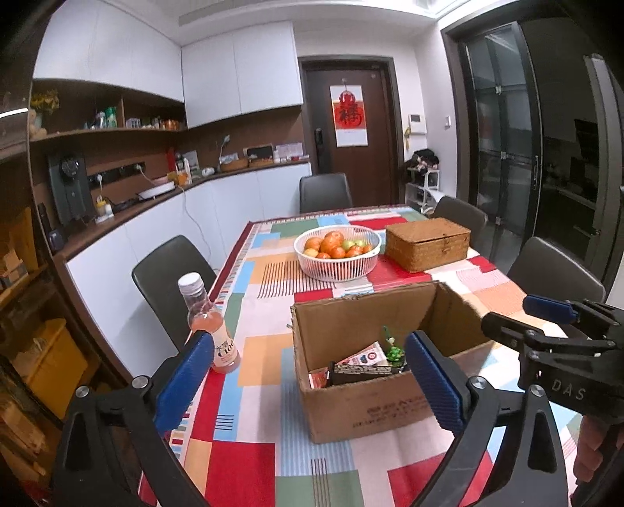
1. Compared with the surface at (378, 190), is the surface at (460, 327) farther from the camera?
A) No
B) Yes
A)
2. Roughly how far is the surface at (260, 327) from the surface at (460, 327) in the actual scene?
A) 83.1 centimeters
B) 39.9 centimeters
B)
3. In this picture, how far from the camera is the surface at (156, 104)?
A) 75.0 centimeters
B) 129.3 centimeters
B)
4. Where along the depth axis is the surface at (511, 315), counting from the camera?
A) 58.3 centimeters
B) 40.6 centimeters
B)
